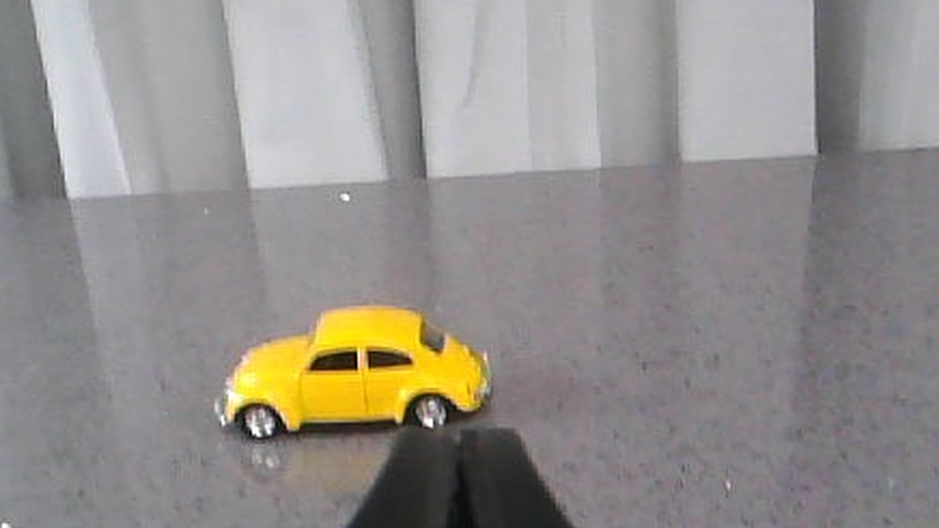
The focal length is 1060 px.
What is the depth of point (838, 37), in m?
0.75
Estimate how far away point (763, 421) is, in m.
0.42
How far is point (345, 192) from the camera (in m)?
0.75
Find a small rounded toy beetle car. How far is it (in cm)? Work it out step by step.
Location: (373, 360)
Edges: (229, 377), (487, 361)
Size in pixels = sqrt((487 - 229)**2 + (377 - 361)**2) = 258 px
Actual size ~ 10.7 cm
Depth = focal length * actual size / size in pixels = 1060 * 10.7 / 258 = 44.0 cm
